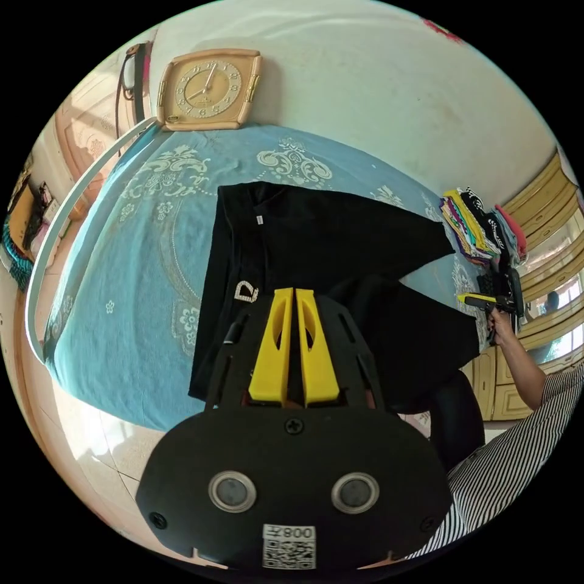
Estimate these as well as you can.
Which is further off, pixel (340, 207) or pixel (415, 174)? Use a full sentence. Checking pixel (340, 207) against pixel (415, 174), the farther from the camera turns out to be pixel (415, 174).
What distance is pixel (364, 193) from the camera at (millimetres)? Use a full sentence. In this image, the depth of pixel (364, 193) is roughly 516 mm.
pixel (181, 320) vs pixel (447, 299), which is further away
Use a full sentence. Of the two, pixel (181, 320) and pixel (447, 299), the farther is pixel (447, 299).
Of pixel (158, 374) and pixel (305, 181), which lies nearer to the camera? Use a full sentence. Depth-wise, of pixel (158, 374) and pixel (305, 181), the nearer is pixel (158, 374).
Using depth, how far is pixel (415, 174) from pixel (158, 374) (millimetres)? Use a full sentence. From pixel (415, 174) to pixel (158, 374) it is 1466 mm.
